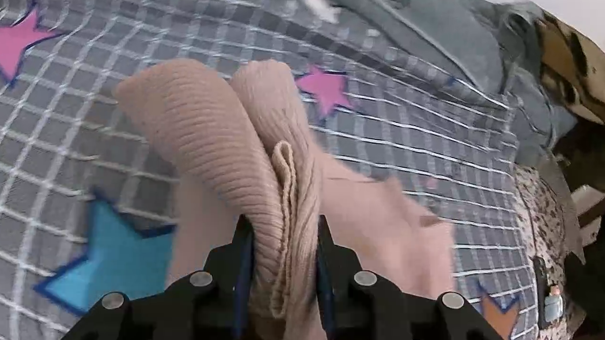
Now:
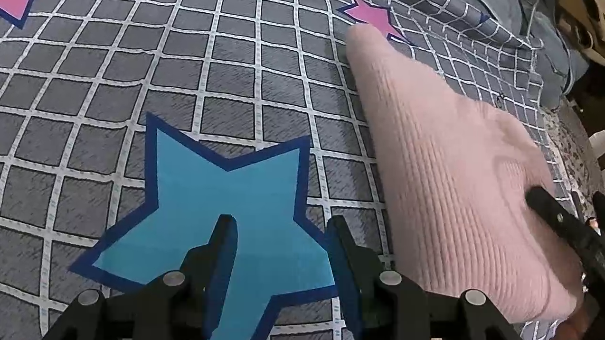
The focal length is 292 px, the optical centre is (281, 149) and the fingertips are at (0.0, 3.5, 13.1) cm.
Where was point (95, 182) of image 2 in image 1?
[52, 234]
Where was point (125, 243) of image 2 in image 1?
[70, 279]
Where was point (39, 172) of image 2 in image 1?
[16, 219]
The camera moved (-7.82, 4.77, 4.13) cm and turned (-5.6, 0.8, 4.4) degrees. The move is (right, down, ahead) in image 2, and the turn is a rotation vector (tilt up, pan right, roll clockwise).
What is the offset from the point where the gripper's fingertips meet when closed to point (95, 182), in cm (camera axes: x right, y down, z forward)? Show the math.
Same point in image 1: (52, 234)
Lens distortion: too large to triangulate
Depth ≈ 14.4 cm
Right of the camera ≈ -10.8 cm
Down from the camera ≈ 1.9 cm
Offset = (right, down, depth) − fingertips = (-10.8, 1.9, 14.4) − (0.0, 3.5, 13.1) = (-10.8, -1.6, 1.3) cm
Between the fingers? no
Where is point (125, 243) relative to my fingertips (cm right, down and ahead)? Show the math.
Same point in image 1: (70, 279)
Lens distortion: too large to triangulate
Depth ≈ 13.4 cm
Right of the camera ≈ -8.3 cm
Down from the camera ≈ 5.0 cm
Offset = (right, down, depth) − fingertips = (-8.3, 5.0, 13.4) − (0.0, 3.5, 13.1) = (-8.3, 1.5, 0.3) cm
Between the fingers? no
